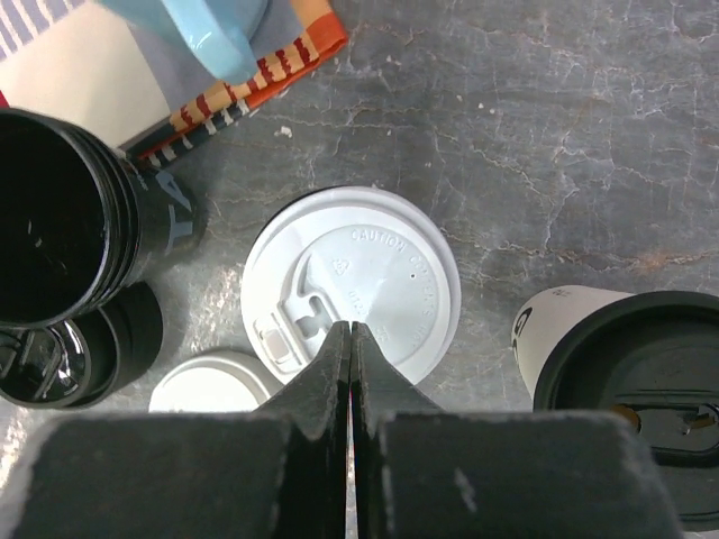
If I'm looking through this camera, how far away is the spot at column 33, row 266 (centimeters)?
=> 21.6 cm.
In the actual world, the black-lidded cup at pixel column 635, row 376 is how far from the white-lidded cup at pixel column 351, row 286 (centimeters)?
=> 10.1 cm.
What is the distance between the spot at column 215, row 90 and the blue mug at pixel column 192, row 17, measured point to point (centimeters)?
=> 9.4 cm.
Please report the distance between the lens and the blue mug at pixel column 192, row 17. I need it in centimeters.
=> 16.8 cm.
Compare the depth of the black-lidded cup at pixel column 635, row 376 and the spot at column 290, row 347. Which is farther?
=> The spot at column 290, row 347.
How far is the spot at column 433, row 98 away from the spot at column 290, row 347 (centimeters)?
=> 17.4 cm.
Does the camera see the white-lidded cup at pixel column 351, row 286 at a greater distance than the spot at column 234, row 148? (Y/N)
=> N.
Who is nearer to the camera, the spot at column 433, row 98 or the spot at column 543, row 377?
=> The spot at column 543, row 377.
